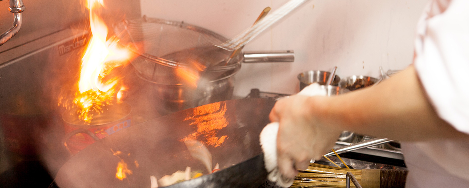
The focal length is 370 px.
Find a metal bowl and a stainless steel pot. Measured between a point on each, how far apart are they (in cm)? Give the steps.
Metal bowl: at (315, 78), depth ≈ 103.1 cm
Stainless steel pot: at (183, 58), depth ≈ 103.3 cm
Gap across the image ≈ 37.6 cm
Depth gap = 103.3 − 103.1 = 0.2 cm
Straight-line distance = √(gap across the image² + depth gap²) = √(37.6² + 0.2²) = 37.6 cm
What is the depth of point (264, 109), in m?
0.656
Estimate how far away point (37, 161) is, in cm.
80.3
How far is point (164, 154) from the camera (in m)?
0.653
